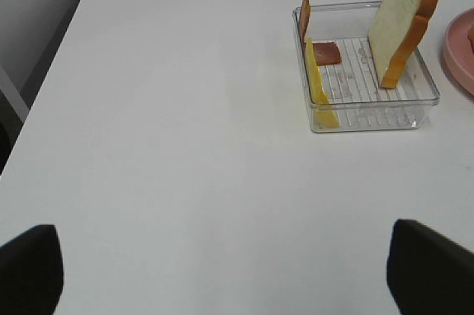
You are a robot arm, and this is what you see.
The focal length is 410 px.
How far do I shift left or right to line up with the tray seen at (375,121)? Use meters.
Best guess: 0.171 m right.
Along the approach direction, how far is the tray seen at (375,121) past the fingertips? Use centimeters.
Approximately 32.8 cm.
